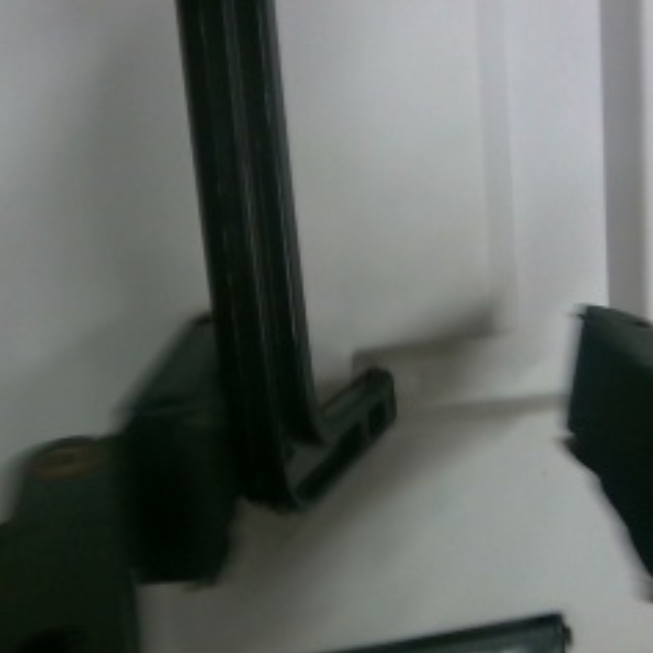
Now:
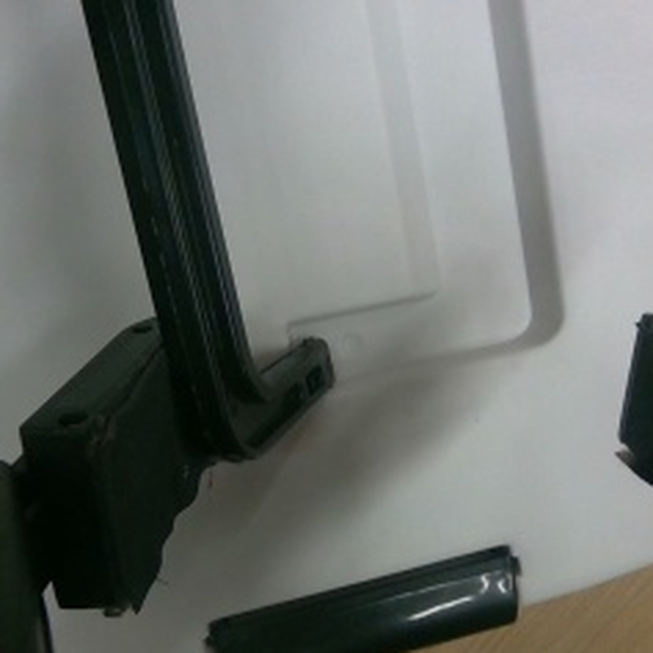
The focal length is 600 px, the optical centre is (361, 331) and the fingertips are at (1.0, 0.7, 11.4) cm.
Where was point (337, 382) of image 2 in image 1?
[399, 420]
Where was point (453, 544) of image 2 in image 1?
[500, 608]
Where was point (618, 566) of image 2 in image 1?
out of view
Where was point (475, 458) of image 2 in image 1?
[535, 516]
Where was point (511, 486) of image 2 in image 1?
[569, 550]
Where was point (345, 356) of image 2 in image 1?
[410, 392]
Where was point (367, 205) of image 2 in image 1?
[452, 227]
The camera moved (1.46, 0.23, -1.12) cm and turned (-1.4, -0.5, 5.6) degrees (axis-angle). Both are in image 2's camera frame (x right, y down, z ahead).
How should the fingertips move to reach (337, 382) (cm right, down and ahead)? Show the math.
In image 1: (399, 420)
Lens distortion: small
Corrected for the turn = (399, 420) rotated by (1.4, 0.5, -5.6) degrees = (412, 401)
Disparity in x = 412 − 337 = 75 px
Pixels from centre = 412 − 361 = 51 px
Depth = (focal length × move right − pixels from centre × move ahead) / disparity = (600 × 1.46 − 51 × (-1.12)) / 75 = (876 − (-57.12)) / 75 = 933.12 / 75 = 12.4 cm
Right of the camera = (x − centre x) × depth / focal length = (337 − 361) × 12.4 / 600 = -0.5 cm
Down from the camera = (y − centre y) × depth / focal length = (382 − 331) × 12.4 / 600 = 1.1 cm
From the fingertips = (right, down, depth) − fingertips = (-0.5, 1.1, 12.4) − (1.0, 0.7, 11.4) = (-1.5, 0.4, 1.0) cm
If I closed now, would that point be between the fingertips? maybe
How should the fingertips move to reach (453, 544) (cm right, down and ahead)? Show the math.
In image 1: (500, 608)
Lens distortion: small
Corrected for the turn = (500, 608) rotated by (1.4, 0.5, -5.6) degrees = (529, 576)
Disparity in x = 529 − 453 = 76 px
Pixels from centre = 529 − 361 = 168 px
Depth = (focal length × move right − pixels from centre × move ahead) / disparity = (600 × 1.46 − 168 × (-1.12)) / 76 = (876 − (-188.16)) / 76 = 1064.16 / 76 = 14.0 cm
Right of the camera = (x − centre x) × depth / focal length = (453 − 361) × 14.0 / 600 = 2.1 cm
Down from the camera = (y − centre y) × depth / focal length = (544 − 331) × 14.0 / 600 = 5.0 cm
From the fingertips = (right, down, depth) − fingertips = (2.1, 5.0, 14.0) − (1.0, 0.7, 11.4) = (1.1, 4.3, 2.6) cm
If I closed now, would that point be between the fingertips? no
